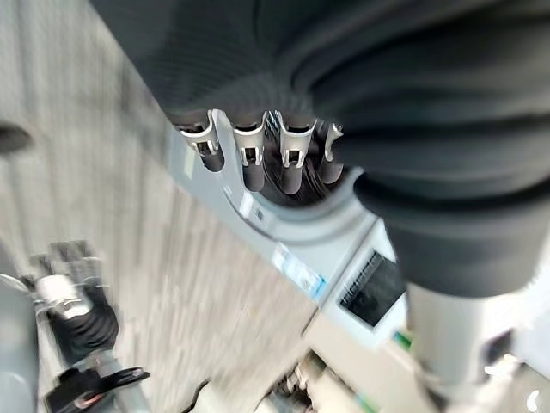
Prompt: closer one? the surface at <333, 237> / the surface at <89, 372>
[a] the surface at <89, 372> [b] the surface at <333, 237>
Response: a

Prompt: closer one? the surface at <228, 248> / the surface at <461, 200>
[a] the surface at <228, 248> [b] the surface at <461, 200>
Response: b

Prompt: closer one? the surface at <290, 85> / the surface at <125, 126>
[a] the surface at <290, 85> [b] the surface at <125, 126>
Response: a

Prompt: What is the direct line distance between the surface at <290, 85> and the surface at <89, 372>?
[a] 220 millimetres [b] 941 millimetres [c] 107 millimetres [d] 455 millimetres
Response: d

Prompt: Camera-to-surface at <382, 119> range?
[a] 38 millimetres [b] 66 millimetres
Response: b

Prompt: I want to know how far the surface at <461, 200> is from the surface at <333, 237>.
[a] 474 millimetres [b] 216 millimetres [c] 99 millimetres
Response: a

